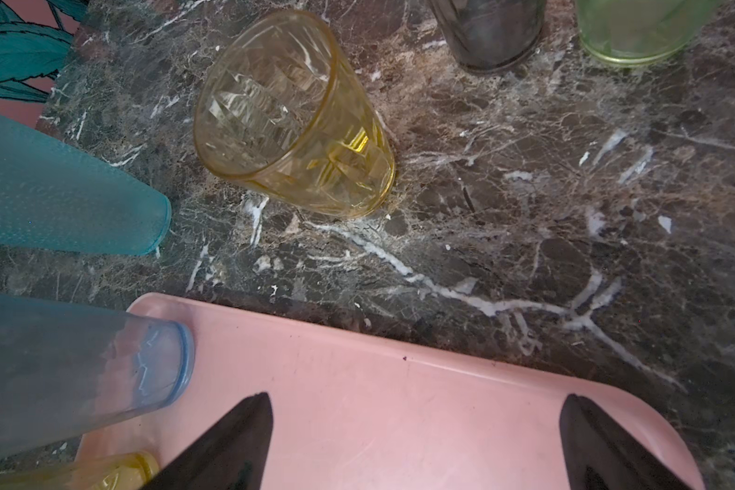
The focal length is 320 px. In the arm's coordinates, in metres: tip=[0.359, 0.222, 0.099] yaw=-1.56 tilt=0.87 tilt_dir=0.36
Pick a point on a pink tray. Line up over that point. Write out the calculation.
Pink tray: pixel (403, 424)
Where the gripper would land: (467, 387)
Gap right in the picture ≈ -0.036 m
Gap up in the picture ≈ -0.019 m
Picture right, in the arm's axes = (cos(yaw), sin(yaw)) = (cos(-1.56), sin(-1.56)) = (0.011, -1.000)
Picture up, in the arm's axes = (-sin(yaw), cos(yaw)) = (1.000, 0.011)
Move = gap right × picture right + gap up × picture up = -0.036 × (0.011, -1.000) + (-0.019) × (1.000, 0.011) = (-0.019, 0.036) m
New position = tip + move = (0.359, 0.222) + (-0.019, 0.036) = (0.340, 0.258) m
Distance to move = √((-0.019)² + 0.036²) = 0.041 m
Already lined up (within 0.02 m)? 0.041 ≥ 0.02, so no
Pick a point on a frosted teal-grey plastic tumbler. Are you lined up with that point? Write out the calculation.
Frosted teal-grey plastic tumbler: pixel (47, 198)
Where the gripper would land: (467, 387)
Gap right in the picture ≈ -0.262 m
Gap up in the picture ≈ 0.110 m
Picture right, in the arm's axes = (cos(yaw), sin(yaw)) = (cos(-1.56), sin(-1.56)) = (0.011, -1.000)
Picture up, in the arm's axes = (-sin(yaw), cos(yaw)) = (1.000, 0.011)
Move = gap right × picture right + gap up × picture up = -0.262 × (0.011, -1.000) + 0.110 × (1.000, 0.011) = (0.107, 0.263) m
New position = tip + move = (0.359, 0.222) + (0.107, 0.263) = (0.466, 0.485) m
Distance to move = √(0.107² + 0.263²) = 0.284 m
Lined up (within 0.02 m)? 0.284 ≥ 0.02, so no
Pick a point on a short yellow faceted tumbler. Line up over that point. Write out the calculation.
Short yellow faceted tumbler: pixel (287, 127)
Where the gripper would land: (467, 387)
Gap right in the picture ≈ -0.095 m
Gap up in the picture ≈ 0.142 m
Picture right, in the arm's axes = (cos(yaw), sin(yaw)) = (cos(-1.56), sin(-1.56)) = (0.011, -1.000)
Picture up, in the arm's axes = (-sin(yaw), cos(yaw)) = (1.000, 0.011)
Move = gap right × picture right + gap up × picture up = -0.095 × (0.011, -1.000) + 0.142 × (1.000, 0.011) = (0.141, 0.097) m
New position = tip + move = (0.359, 0.222) + (0.141, 0.097) = (0.500, 0.319) m
Distance to move = √(0.141² + 0.097²) = 0.171 m
Already lined up (within 0.02 m)? 0.171 ≥ 0.02, so no
